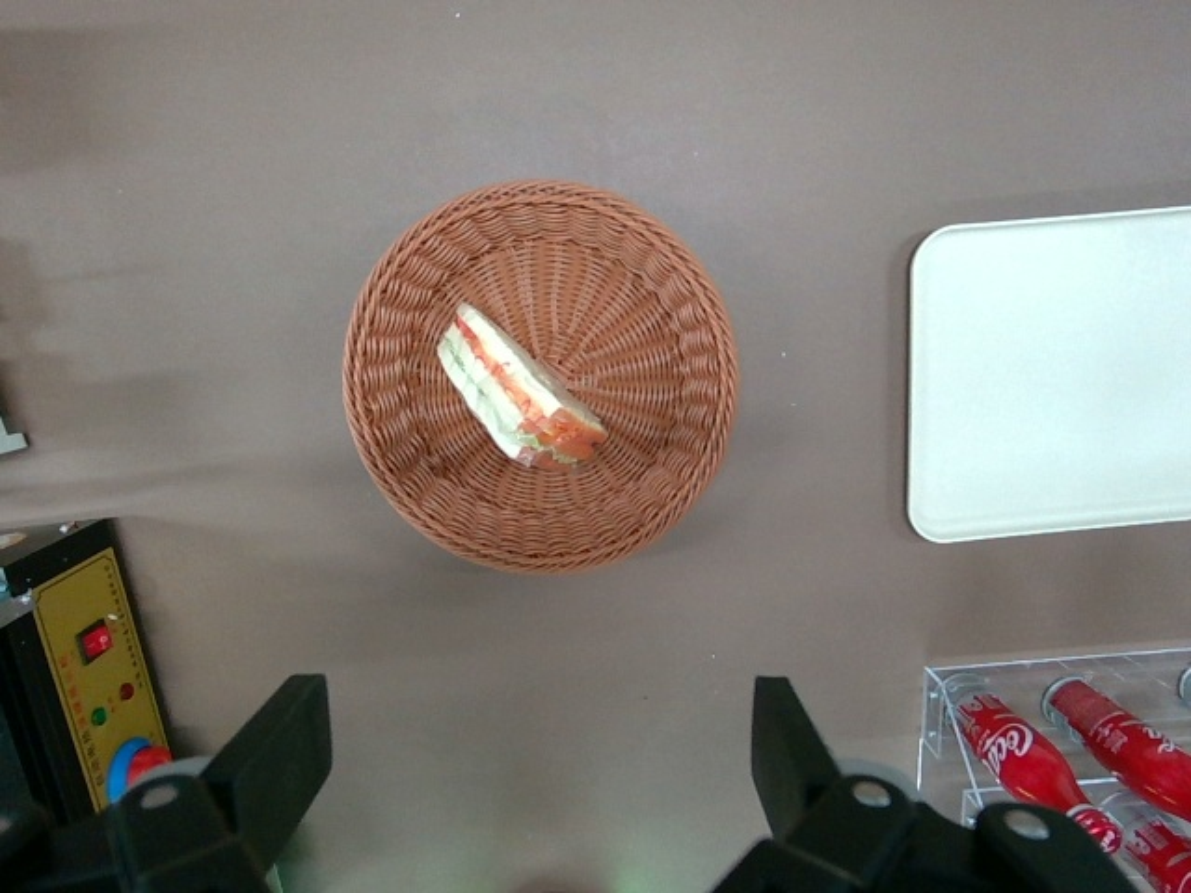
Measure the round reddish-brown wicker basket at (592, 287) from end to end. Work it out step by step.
Physical size ~ 29.0 cm
Endpoints: (401, 239), (678, 516)
Apparent size = sqrt((678 - 401)**2 + (516 - 239)**2) = 392 px
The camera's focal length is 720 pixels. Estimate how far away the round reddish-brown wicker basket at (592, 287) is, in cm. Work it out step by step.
Distance from the camera = focal length * physical size / apparent size = 720 * 29.0 / 392 = 53.3 cm
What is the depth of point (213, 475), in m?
0.60
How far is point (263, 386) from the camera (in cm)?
58.6
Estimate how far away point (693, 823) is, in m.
0.69
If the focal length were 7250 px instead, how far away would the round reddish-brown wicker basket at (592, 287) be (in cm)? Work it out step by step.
Distance from the camera = focal length * physical size / apparent size = 7250 * 29.0 / 392 = 536.4 cm
